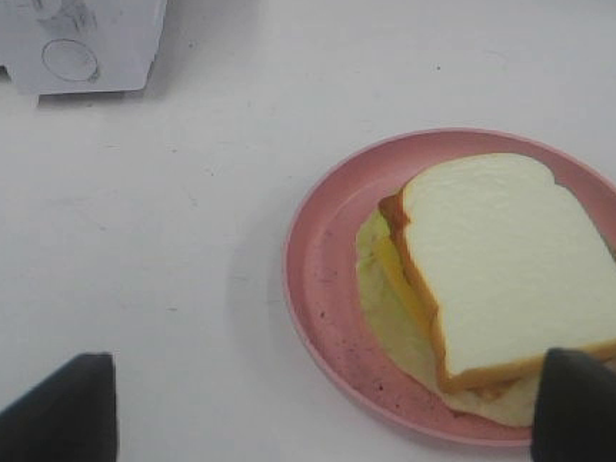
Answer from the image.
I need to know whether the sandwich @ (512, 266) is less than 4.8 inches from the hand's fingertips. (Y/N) N
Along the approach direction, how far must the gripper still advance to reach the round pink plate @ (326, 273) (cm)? 27.7 centimeters
